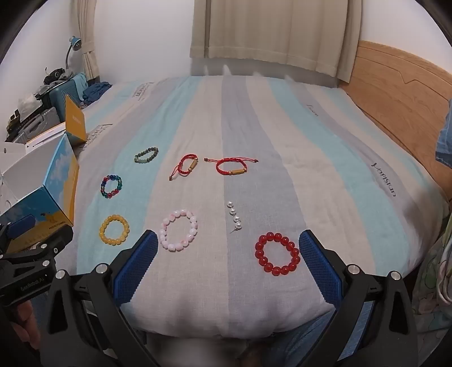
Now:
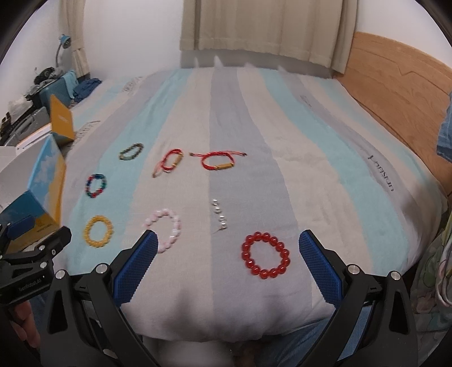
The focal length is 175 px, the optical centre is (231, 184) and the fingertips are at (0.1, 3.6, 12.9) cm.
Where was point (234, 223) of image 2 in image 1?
[248, 223]
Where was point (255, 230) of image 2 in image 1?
[268, 230]
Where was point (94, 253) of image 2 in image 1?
[110, 250]
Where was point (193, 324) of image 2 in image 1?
[208, 319]
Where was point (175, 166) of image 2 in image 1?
[190, 171]
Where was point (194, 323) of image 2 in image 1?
[209, 319]
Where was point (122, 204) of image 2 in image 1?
[139, 204]
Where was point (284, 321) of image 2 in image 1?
[295, 316]
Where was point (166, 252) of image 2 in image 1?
[184, 250]
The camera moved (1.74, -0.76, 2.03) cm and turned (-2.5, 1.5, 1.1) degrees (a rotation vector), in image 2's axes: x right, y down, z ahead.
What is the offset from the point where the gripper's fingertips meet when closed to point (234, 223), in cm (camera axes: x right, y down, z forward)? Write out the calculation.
Same point in image 1: (248, 223)
Lens distortion: small
Corrected for the turn = (248, 223) rotated by (2.5, -1.5, -1.1) degrees = (244, 215)
Shift in x = 244 - 234 = 10 px
Pixels from centre = 244 - 231 = 13 px
Depth = (focal length * move right - pixels from centre * move ahead) / shift = (175 * 1.74 - 13 * 2.03) / 10 = (304.5 - 26.39) / 10 = 278.11 / 10 = 27.8 cm
Right of the camera = (x - centre x) * depth / focal length = (234 - 231) * 27.8 / 175 = 0.5 cm
Down from the camera = (y - centre y) * depth / focal length = (223 - 184) * 27.8 / 175 = 6.2 cm
Offset = (right, down, depth) - fingertips = (0.5, 6.2, 27.8) - (0.1, 3.6, 12.9) = (0.4, 2.6, 14.9) cm
Would closing now pinch that exact spot? no
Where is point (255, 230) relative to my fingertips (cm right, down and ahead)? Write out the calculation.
Same point in image 1: (268, 230)
Lens distortion: small
Corrected for the turn = (268, 230) rotated by (2.5, -1.5, -1.1) degrees = (264, 221)
Shift in x = 264 - 255 = 9 px, too small to triangulate
Depth ~ 26.6 cm
Right of the camera ~ 3.8 cm
Down from the camera ~ 7.3 cm
Offset = (right, down, depth) - fingertips = (3.8, 7.3, 26.6) - (0.1, 3.6, 12.9) = (3.7, 3.7, 13.7) cm
Would closing now pinch that exact spot? no
